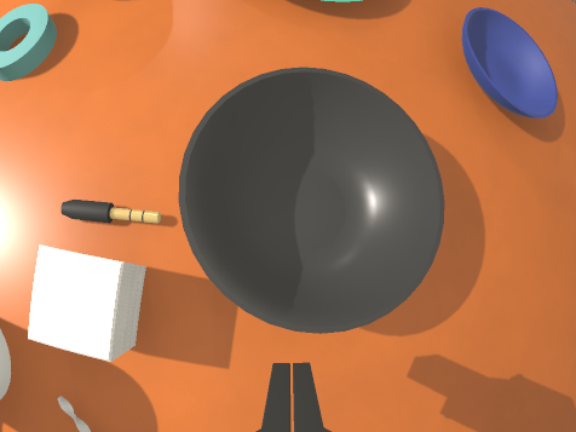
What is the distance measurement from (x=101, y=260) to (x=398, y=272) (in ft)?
0.47

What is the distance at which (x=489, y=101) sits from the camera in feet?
0.83

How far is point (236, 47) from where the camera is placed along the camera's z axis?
0.722 feet

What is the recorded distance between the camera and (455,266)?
21.8cm

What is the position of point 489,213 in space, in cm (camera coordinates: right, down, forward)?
(15.0, -0.4, 23.1)

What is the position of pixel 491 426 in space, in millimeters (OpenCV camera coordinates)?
(159, 159, 202)

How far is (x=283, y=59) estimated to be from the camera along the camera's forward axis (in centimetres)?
22.4

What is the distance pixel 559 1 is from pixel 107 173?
60.2 cm

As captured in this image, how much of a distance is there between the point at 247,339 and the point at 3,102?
240 mm

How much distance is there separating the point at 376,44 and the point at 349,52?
0.03 meters

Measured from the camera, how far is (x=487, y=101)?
252mm

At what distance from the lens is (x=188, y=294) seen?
18.6cm

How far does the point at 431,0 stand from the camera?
266 mm

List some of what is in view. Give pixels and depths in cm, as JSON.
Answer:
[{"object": "plug", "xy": [105, 212], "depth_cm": 17.5}, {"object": "cube", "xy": [85, 303], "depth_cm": 13.4}, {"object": "bowl", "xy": [311, 200], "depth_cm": 20.4}]

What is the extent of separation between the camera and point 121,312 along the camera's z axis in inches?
5.69
